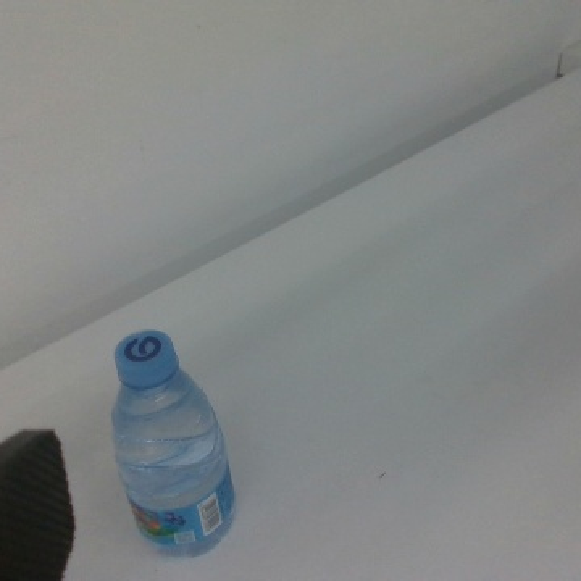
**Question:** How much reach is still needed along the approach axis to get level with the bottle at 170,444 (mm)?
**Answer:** About 247 mm along the axis.

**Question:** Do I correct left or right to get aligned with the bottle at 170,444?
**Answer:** Going by the photo, left.

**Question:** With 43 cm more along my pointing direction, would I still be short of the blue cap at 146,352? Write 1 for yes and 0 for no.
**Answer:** 0

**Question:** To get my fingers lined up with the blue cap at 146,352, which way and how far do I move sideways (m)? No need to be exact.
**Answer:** 0.10 m to the left.

